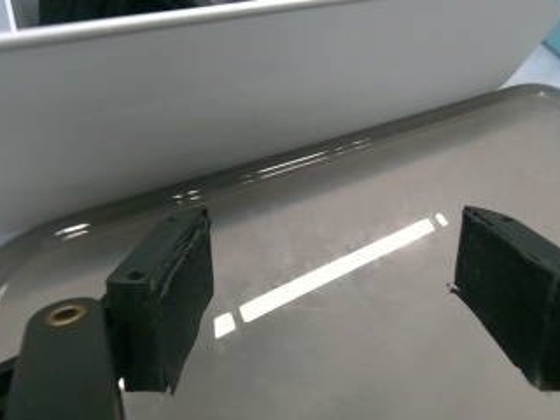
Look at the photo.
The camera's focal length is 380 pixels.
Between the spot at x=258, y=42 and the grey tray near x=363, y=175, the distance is 83 millimeters.
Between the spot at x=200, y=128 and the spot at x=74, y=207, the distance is 54 millimeters.
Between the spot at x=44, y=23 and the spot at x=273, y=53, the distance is 85 millimeters.
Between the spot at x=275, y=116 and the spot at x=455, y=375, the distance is 112 millimeters.
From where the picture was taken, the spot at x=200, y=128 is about 130 millimeters away.
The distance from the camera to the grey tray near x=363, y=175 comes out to 171 millimeters.
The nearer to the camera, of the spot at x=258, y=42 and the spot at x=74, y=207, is the spot at x=258, y=42.
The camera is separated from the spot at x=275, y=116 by 142 millimeters.
